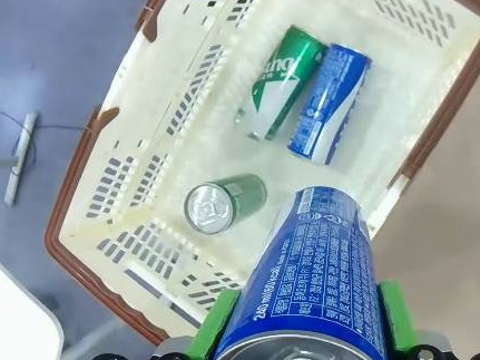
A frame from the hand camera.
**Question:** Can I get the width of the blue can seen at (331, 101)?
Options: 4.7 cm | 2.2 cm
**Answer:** 4.7 cm

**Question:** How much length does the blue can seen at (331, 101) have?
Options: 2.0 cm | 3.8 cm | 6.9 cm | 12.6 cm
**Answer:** 12.6 cm

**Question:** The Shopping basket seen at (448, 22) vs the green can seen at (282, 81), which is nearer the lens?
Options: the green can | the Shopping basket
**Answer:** the Shopping basket

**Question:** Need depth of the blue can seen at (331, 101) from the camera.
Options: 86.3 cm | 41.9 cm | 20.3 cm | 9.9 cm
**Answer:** 41.9 cm

